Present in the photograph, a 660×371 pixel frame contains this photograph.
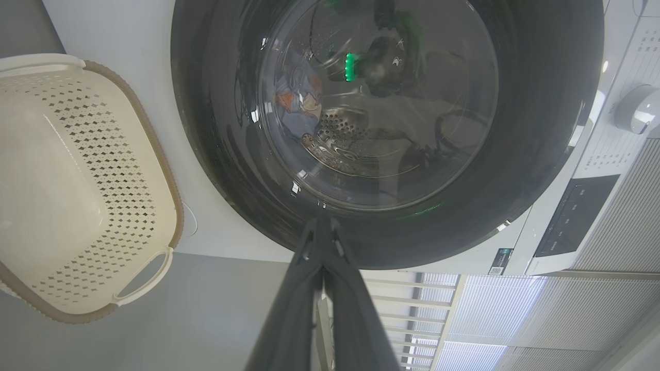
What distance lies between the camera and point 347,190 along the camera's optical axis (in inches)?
14.84

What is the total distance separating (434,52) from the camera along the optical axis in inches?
10.84

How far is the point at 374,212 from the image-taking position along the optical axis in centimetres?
37.0

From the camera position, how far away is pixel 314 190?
376mm

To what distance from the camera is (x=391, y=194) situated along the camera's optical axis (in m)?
0.36

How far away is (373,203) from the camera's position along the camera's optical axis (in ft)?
1.21

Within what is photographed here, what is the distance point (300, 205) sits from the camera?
14.54 inches

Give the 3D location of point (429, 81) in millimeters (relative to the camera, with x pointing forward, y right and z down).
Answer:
(293, 114, -114)

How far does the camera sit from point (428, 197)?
1.141 ft

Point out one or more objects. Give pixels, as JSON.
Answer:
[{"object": "clothes", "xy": [296, 101]}]
